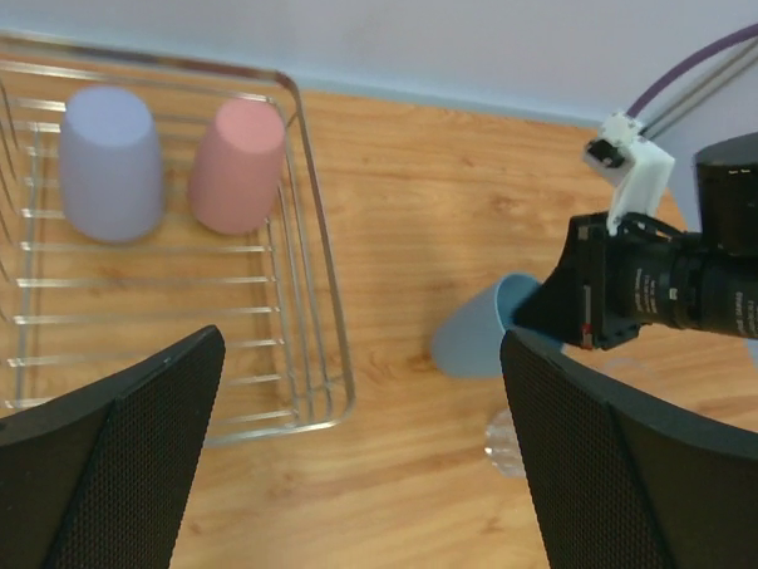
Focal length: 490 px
> Would the centre of the photo get closer to the pink cup if the pink cup were nudged slightly rightward?
[A] yes
[B] no
A
> Which image half, right or left, should the arm drop a lid in so it is on the other side from the part of the dish rack at column 59, row 310?
[A] right
[B] left
A
> Which side of the gripper, right or left, faces away from the pink cup in the camera image?
[A] right
[B] left
A
> Which side of the photo is the dish rack at column 59, row 310 not on, right or left?
[A] right
[B] left
A
